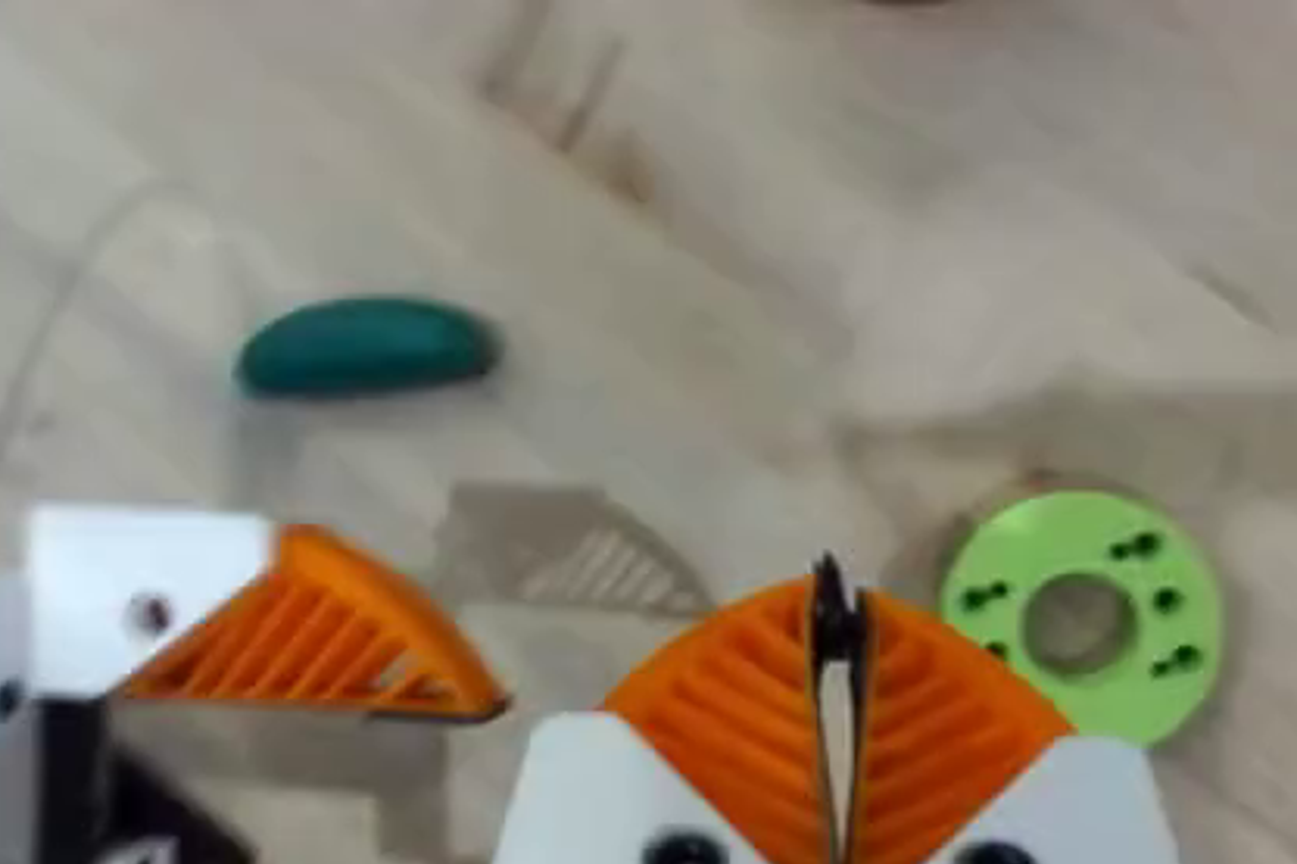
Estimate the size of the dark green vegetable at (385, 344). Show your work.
Real size ~ 8.5 cm
Opposite edges: (239, 359), (496, 333)
Apparent size = sqrt((496 - 239)**2 + (359 - 333)**2) = 258 px
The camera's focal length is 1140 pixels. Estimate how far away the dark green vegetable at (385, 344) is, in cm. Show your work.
Distance from the camera = focal length * real size / apparent size = 1140 * 8.5 / 258 = 37.6 cm
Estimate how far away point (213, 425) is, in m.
0.410
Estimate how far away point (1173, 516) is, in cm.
37.4
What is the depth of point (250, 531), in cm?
24.0
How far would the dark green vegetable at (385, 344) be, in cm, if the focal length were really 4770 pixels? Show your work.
Distance from the camera = focal length * real size / apparent size = 4770 * 8.5 / 258 = 157.2 cm
